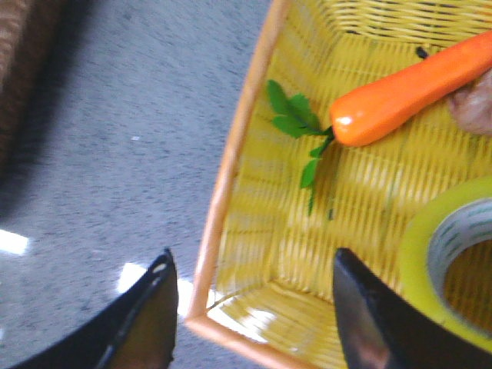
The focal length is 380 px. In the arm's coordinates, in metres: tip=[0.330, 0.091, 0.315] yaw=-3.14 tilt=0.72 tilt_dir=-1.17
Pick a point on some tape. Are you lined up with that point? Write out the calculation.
Tape: at (455, 222)
Spot straight below the gripper: (329, 283)
Error right in the image ≈ 0.086 m
Error up in the image ≈ 0.034 m
Image right, in the arm's axes = (cos(yaw), sin(yaw)) = (cos(-3.14), sin(-3.14)) = (-1.000, -0.002)
Image up, in the arm's axes = (-sin(yaw), cos(yaw)) = (0.002, -1.000)
Move = error right × image right + error up × image up = 0.086 × (-1.000, -0.002) + 0.034 × (0.002, -1.000) = (-0.086, -0.034) m
Target = tip + move = (0.330, 0.091) + (-0.086, -0.034) = (0.244, 0.057) m
Length of the move = √((-0.086)² + (-0.034)²) = 0.092 m
Lined up (within 0.02 m)? 0.092 ≥ 0.02, so no
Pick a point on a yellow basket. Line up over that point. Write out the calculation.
Yellow basket: at (265, 259)
Spot straight below the gripper: (329, 283)
Error right in the image ≈ -0.046 m
Error up in the image ≈ 0.019 m
Image right, in the arm's axes = (cos(yaw), sin(yaw)) = (cos(-3.14), sin(-3.14)) = (-1.000, -0.002)
Image up, in the arm's axes = (-sin(yaw), cos(yaw)) = (0.002, -1.000)
Move = error right × image right + error up × image up = -0.046 × (-1.000, -0.002) + 0.019 × (0.002, -1.000) = (0.046, -0.019) m
Target = tip + move = (0.330, 0.091) + (0.046, -0.019) = (0.376, 0.072) m
Length of the move = √(0.046² + (-0.019)²) = 0.050 m
Lined up already (within 0.02 m)? 0.050 ≥ 0.02, so no
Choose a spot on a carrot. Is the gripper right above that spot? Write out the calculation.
Carrot: at (378, 107)
Spot straight below the gripper: (329, 283)
Error right in the image ≈ 0.050 m
Error up in the image ≈ 0.117 m
Image right, in the arm's axes = (cos(yaw), sin(yaw)) = (cos(-3.14), sin(-3.14)) = (-1.000, -0.002)
Image up, in the arm's axes = (-sin(yaw), cos(yaw)) = (0.002, -1.000)
Move = error right × image right + error up × image up = 0.050 × (-1.000, -0.002) + 0.117 × (0.002, -1.000) = (-0.050, -0.117) m
Target = tip + move = (0.330, 0.091) + (-0.050, -0.117) = (0.280, -0.026) m
Length of the move = √((-0.050)² + (-0.117)²) = 0.127 m
Lined up (within 0.02 m)? 0.127 ≥ 0.02, so no
